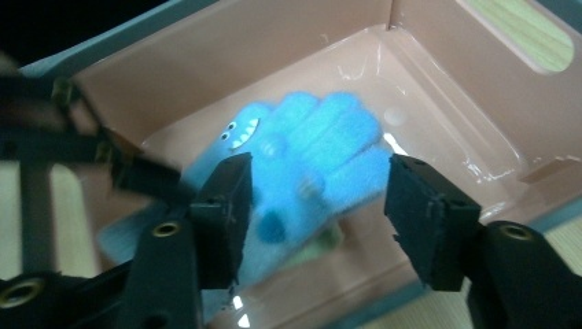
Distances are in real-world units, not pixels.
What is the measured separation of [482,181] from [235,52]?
0.188m

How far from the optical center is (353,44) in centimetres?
24.4

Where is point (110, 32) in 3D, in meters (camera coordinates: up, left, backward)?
(0.079, 0.107, -0.176)

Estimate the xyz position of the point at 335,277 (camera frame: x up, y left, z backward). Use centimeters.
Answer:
(-6.9, -2.7, -18.1)

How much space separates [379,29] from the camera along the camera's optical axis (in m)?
0.244

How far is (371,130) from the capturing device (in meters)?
0.133

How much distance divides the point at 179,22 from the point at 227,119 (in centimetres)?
7.8

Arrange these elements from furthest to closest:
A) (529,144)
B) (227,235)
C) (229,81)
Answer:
(229,81), (529,144), (227,235)

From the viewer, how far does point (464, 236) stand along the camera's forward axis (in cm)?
7.1

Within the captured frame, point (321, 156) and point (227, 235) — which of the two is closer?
point (227, 235)

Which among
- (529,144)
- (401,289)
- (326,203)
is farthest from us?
(529,144)

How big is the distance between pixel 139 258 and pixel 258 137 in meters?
0.098

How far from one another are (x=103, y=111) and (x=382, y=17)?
0.222 metres

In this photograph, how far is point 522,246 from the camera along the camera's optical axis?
0.063m

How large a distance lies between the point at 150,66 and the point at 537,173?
0.253 metres

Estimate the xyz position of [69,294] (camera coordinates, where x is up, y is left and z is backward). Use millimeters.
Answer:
(-28, 47, -63)

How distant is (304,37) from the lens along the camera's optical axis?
23.1cm

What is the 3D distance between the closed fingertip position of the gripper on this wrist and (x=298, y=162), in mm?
28

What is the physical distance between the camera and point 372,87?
227mm

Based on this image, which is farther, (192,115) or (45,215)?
(192,115)

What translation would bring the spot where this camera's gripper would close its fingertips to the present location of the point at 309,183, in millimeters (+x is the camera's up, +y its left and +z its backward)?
(-2, 0, -21)

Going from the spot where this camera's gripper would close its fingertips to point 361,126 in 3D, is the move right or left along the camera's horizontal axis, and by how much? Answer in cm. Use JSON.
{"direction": "right", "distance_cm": 2.3}

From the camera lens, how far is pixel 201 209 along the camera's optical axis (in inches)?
2.83

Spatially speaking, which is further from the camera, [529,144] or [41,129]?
[529,144]

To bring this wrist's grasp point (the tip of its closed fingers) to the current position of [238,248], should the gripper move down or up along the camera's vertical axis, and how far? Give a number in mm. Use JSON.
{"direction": "down", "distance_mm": 17}

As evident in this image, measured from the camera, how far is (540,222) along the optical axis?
9.9 centimetres

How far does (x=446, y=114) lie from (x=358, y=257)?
117 millimetres
